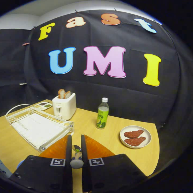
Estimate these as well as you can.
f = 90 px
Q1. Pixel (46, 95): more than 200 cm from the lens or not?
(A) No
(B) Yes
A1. A

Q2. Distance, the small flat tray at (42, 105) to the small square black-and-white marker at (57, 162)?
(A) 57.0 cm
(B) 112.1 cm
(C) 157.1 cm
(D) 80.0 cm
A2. D

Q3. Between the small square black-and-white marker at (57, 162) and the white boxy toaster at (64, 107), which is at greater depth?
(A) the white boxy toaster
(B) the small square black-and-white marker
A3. A

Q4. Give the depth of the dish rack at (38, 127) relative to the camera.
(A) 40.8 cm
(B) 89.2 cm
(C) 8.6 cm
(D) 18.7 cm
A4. A

